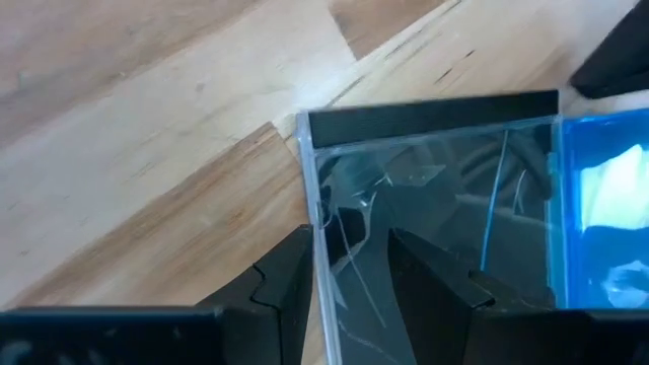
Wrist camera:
Of point (505, 261) and point (78, 237), the more distant from the viewpoint is point (505, 261).
Measured from the camera, point (462, 158) is 6 inches away.
Between point (535, 77) and point (292, 28), the one closer to the camera is point (292, 28).
Point (117, 212) lies at roughly 4 inches from the camera.
